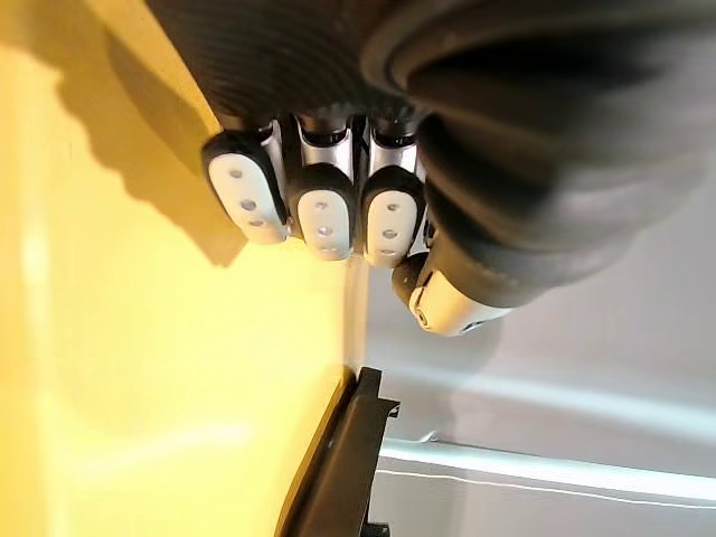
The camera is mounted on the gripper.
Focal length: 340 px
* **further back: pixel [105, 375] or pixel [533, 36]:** pixel [105, 375]
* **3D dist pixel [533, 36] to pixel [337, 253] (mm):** 87
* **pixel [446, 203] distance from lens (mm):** 66
